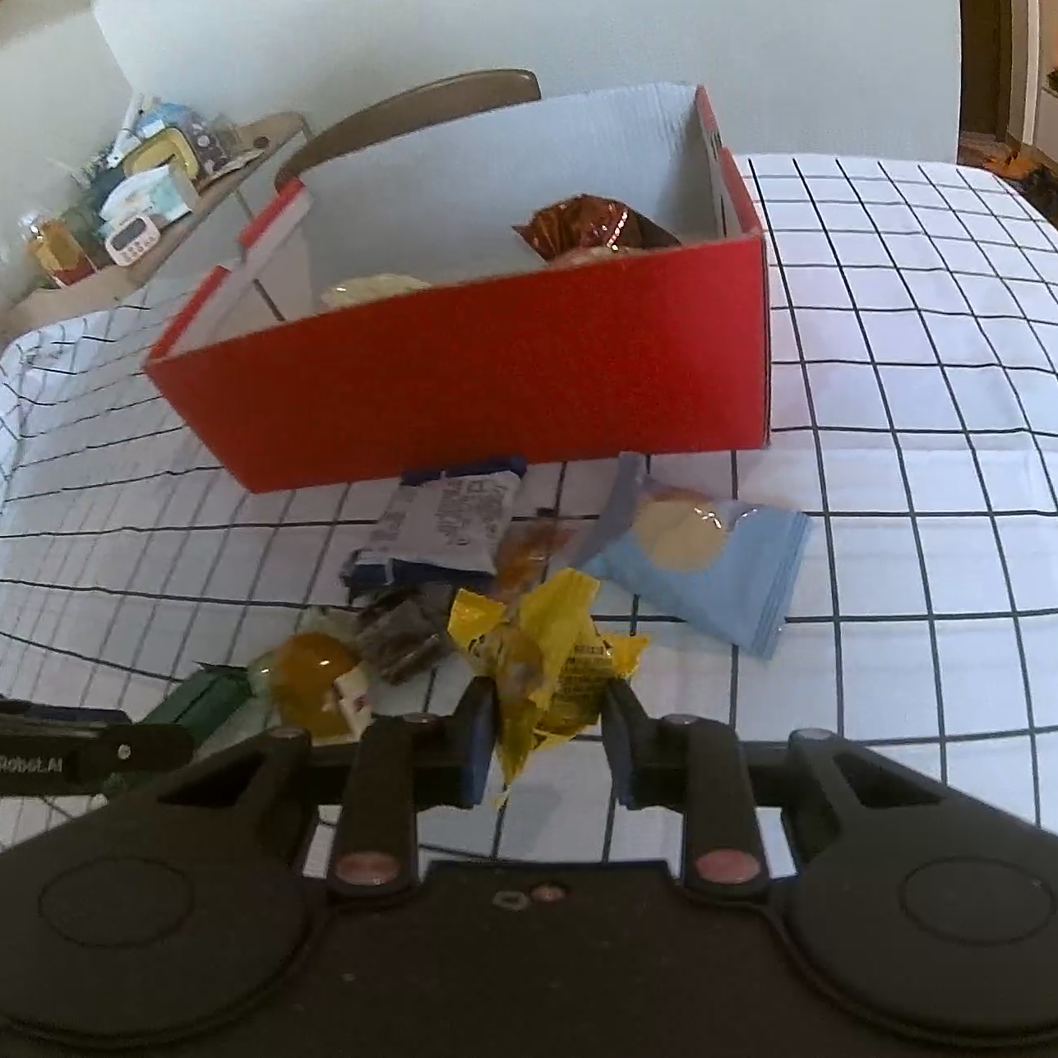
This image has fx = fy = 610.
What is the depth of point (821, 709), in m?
0.19
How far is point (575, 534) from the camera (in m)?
0.25
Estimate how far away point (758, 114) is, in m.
0.88
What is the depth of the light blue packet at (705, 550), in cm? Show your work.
Actual size ≈ 8.1 cm
Endpoints: (607, 504), (792, 591)
Size in the image = √((792 − 607)² + (591 − 504)²) = 204 px
Distance from the camera = focal length × actual size / size in the image = 610 × 8.1 / 204 = 24.2 cm
